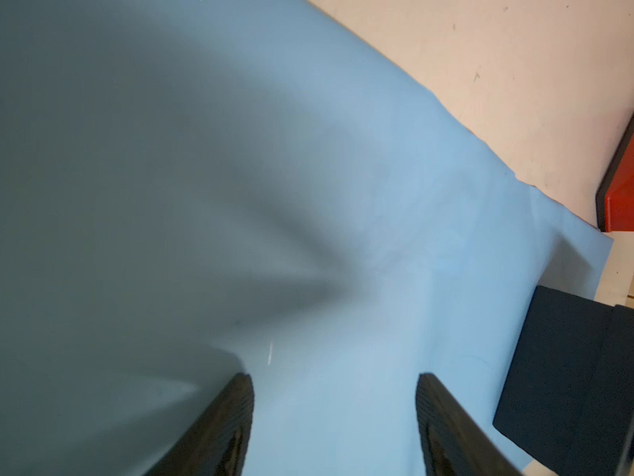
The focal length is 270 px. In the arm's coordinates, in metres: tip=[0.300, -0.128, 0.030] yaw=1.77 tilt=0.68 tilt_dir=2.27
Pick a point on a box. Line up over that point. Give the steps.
Box: at (573, 371)
Spot straight below the gripper: (305, 361)
Offset right in the picture ≈ 0.199 m
Offset up in the picture ≈ -0.059 m
Picture right, in the arm's axes = (cos(yaw), sin(yaw)) = (cos(1.77), sin(1.77)) = (-0.198, 0.980)
Picture up, in the arm's axes = (-sin(yaw), cos(yaw)) = (-0.980, -0.198)
Move = offset right × picture right + offset up × picture up = 0.199 × (-0.198, 0.980) + (-0.059) × (-0.980, -0.198) = (0.018, 0.207) m
Target = tip + move = (0.300, -0.128) + (0.018, 0.207) = (0.318, 0.079) m
Length of the move = √(0.018² + 0.207²) = 0.208 m
Lined up already (within 0.02 m)? 0.208 ≥ 0.02, so no
